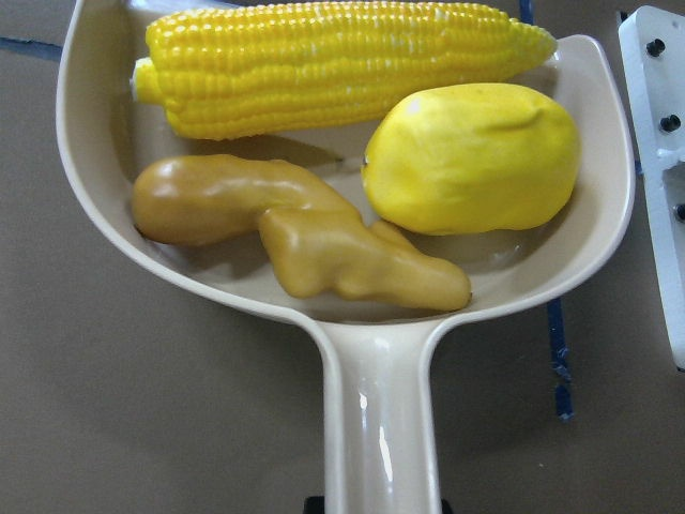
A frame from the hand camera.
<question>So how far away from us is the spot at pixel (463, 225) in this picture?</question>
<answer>20.0 cm</answer>
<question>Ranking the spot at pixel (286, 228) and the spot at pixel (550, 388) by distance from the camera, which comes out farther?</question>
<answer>The spot at pixel (550, 388)</answer>
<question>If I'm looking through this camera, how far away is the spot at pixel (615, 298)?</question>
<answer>28.8 cm</answer>
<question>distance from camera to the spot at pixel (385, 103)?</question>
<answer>20.8 cm</answer>
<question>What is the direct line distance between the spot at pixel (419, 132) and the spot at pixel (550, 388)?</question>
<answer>15.9 cm</answer>
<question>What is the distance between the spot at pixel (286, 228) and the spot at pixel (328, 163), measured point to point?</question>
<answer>5.8 cm</answer>
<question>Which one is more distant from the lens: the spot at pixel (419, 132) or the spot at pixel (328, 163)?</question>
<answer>The spot at pixel (328, 163)</answer>
